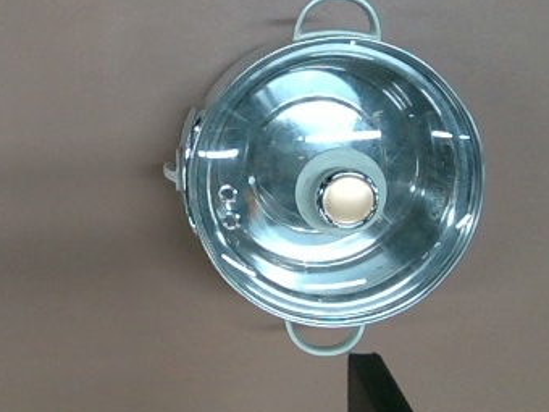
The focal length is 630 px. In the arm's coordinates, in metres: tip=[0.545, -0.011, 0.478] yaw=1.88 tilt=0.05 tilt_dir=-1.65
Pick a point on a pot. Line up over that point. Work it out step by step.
Pot: at (328, 175)
Spot straight below the gripper: (207, 165)
Offset right in the image ≈ 0.093 m
Offset up in the image ≈ 0.001 m
Image right, in the arm's axes = (cos(yaw), sin(yaw)) = (cos(1.88), sin(1.88)) = (-0.304, 0.953)
Image up, in the arm's axes = (-sin(yaw), cos(yaw)) = (-0.953, -0.304)
Move = offset right × image right + offset up × image up = 0.093 × (-0.304, 0.953) + 0.001 × (-0.953, -0.304) = (-0.029, 0.088) m
Goal = tip + move = (0.545, -0.011) + (-0.029, 0.088) = (0.516, 0.077) m
Length of the move = √((-0.029)² + 0.088²) = 0.093 m
Lined up to begin with (within 0.02 m)? 0.093 ≥ 0.02, so no
